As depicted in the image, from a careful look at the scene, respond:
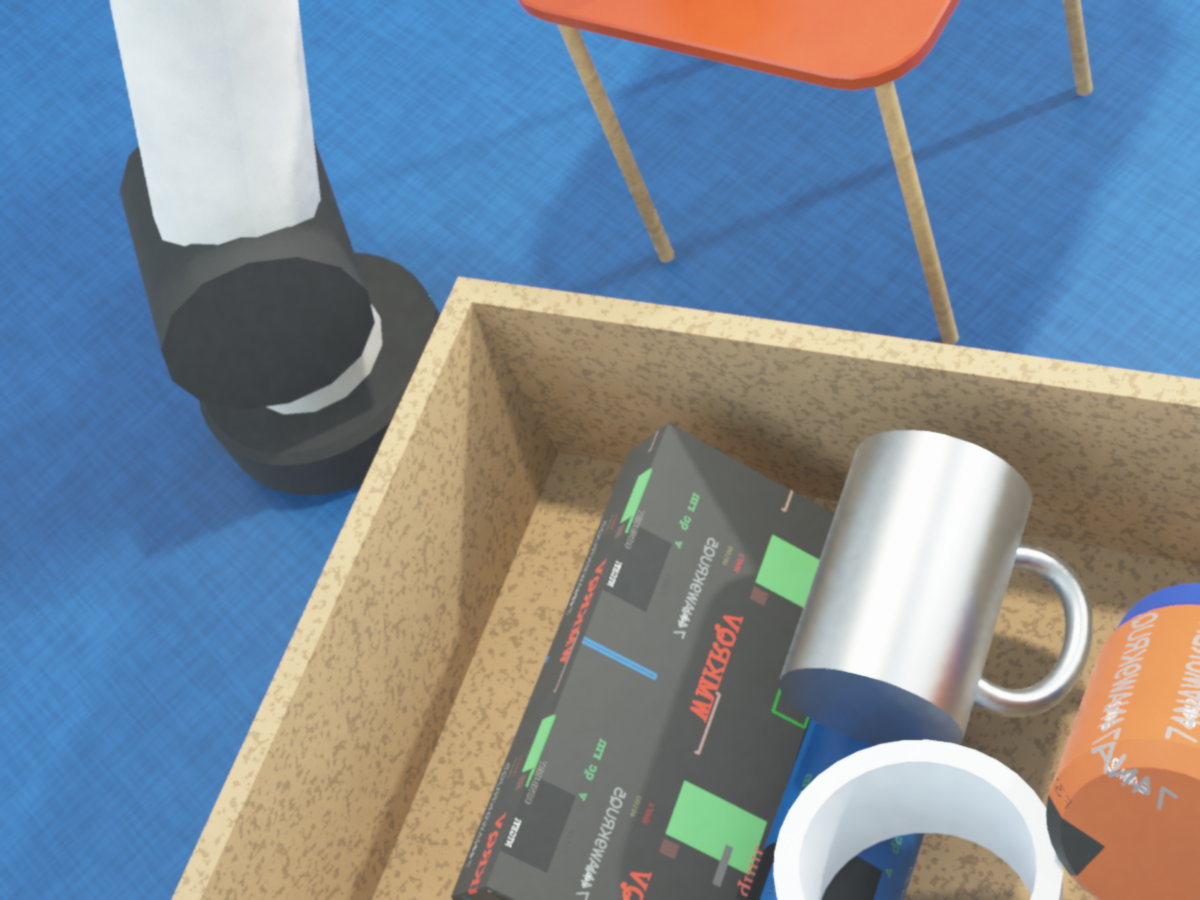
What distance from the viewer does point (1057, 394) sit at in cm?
74.4

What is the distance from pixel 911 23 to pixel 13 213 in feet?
1.87

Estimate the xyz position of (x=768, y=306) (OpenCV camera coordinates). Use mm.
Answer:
(77, -65, 946)

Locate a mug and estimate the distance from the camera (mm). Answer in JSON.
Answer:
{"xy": [923, 596], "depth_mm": 707}

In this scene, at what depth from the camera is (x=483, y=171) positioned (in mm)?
1042

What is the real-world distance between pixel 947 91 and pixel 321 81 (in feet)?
1.11

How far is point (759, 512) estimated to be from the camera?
0.81 metres

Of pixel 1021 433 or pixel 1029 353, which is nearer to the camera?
pixel 1021 433

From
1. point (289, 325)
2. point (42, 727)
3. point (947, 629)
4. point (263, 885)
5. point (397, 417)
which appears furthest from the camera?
point (42, 727)

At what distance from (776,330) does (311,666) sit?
8.48 inches

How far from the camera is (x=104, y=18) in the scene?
1.19 meters

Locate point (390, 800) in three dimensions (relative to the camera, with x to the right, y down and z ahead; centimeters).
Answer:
(-8.5, 14.2, 84.2)

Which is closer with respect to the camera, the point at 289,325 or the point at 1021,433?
the point at 1021,433

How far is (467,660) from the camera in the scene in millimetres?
884

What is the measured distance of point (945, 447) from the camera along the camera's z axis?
73.1cm

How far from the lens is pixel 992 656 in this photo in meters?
0.82

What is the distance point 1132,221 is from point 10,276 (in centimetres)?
57.7

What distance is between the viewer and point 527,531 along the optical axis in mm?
915
